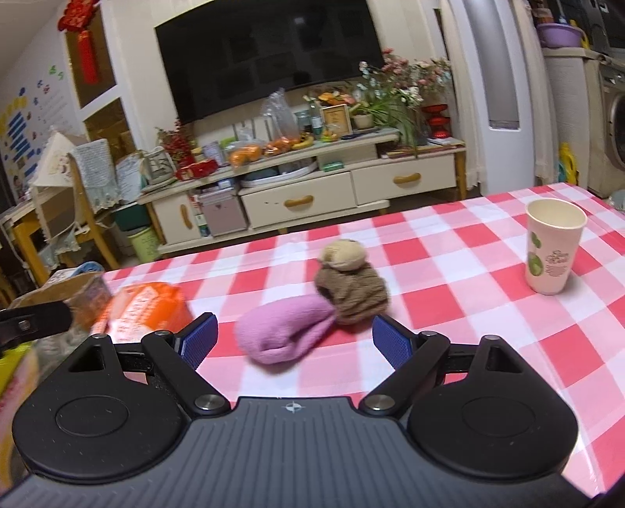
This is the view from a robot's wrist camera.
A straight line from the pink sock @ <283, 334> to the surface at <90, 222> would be 1.6 m long.
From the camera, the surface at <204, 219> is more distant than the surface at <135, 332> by 1.2 m.
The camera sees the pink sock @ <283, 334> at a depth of 0.2 m.
